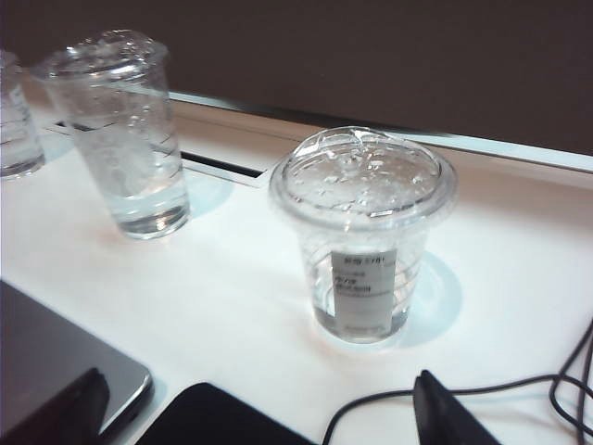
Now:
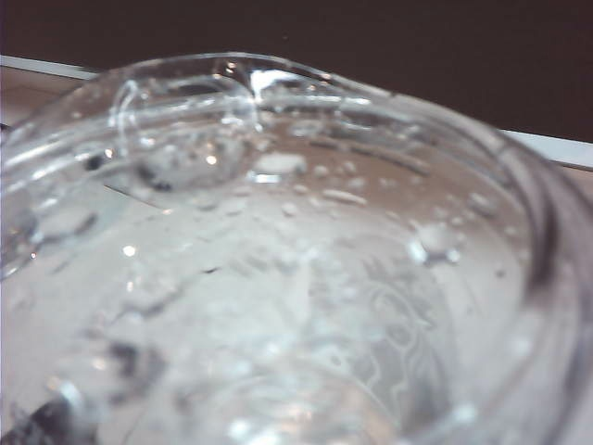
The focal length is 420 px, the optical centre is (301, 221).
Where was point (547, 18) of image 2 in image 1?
[487, 72]
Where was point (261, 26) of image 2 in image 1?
[306, 67]
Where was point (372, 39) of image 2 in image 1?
[382, 79]
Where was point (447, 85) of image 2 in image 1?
[430, 109]
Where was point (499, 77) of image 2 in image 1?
[461, 105]
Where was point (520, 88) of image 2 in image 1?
[473, 111]
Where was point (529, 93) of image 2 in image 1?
[479, 114]
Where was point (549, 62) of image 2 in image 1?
[489, 97]
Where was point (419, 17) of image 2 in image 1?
[412, 68]
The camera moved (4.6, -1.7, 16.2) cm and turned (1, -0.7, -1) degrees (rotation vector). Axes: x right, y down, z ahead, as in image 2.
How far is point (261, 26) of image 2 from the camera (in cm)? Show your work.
Match in image 1: (306, 67)
Lens distortion: small
With the camera's turn undone = (306, 67) rotated by (-1, 0.7, 1) degrees = (314, 75)
Parallax in x = 314 - 261 = 53 px
Pixels from centre = 314 - 301 = 13 px
Depth = (focal length · move right - pixels from centre · move ahead) / parallax = (420 · 4.6 - 13 · 16.2) / 53 = (1932 - 210.6) / 53 = 1721.4 / 53 = 32.5 cm
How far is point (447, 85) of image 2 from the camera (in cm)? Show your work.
Match in image 1: (430, 109)
Lens distortion: small
With the camera's turn undone = (430, 109) rotated by (-1, 0.7, 1) degrees = (437, 119)
Parallax in y = 119 - 85 = 34 px
Pixels from centre = 119 - 221 = -102 px
Depth = (focal length · move down - pixels from centre · move ahead) / parallax = (420 · (-1.7) - (-102) · 16.2) / 34 = (-714 - (-1652.4)) / 34 = 938.4 / 34 = 27.6 cm
